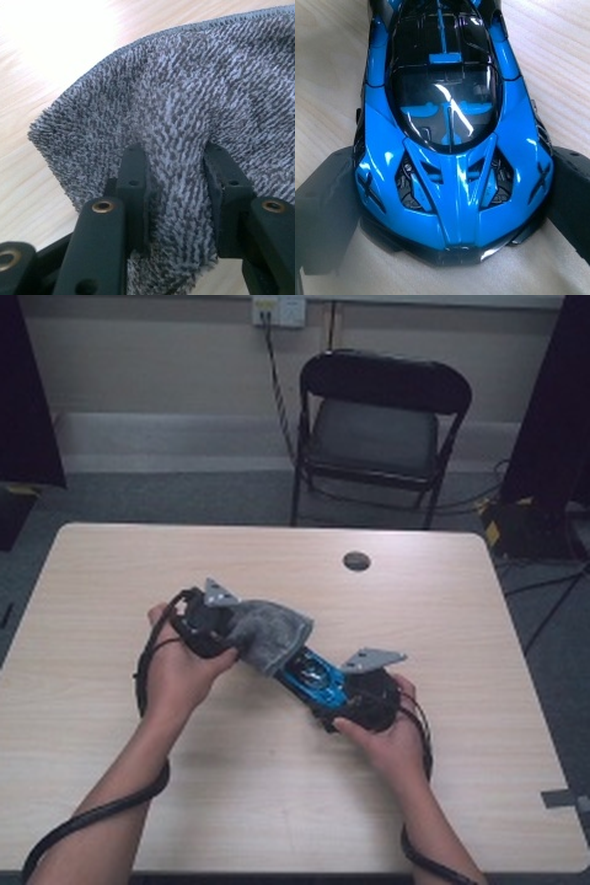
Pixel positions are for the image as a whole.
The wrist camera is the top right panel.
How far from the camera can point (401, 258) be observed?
3.73 inches

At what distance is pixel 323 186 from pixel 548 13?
0.555 feet

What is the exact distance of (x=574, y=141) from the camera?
12.2 centimetres

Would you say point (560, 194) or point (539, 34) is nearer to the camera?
point (560, 194)

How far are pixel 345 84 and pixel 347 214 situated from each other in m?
0.08

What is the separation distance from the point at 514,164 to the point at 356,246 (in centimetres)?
6.3

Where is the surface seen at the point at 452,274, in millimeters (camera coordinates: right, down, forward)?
(4, 44, 93)

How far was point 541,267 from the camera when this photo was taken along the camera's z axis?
0.313 feet

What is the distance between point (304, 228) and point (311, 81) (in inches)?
3.81

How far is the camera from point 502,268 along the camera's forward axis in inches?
3.73

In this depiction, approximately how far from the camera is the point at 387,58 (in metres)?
0.09

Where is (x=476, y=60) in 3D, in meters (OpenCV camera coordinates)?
(0.011, -0.028, 0.088)

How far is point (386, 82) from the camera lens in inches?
3.45

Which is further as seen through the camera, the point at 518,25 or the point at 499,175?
the point at 518,25

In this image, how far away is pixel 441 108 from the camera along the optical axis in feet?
0.27

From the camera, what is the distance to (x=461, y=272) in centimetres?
9.3

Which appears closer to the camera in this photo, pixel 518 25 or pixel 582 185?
pixel 582 185
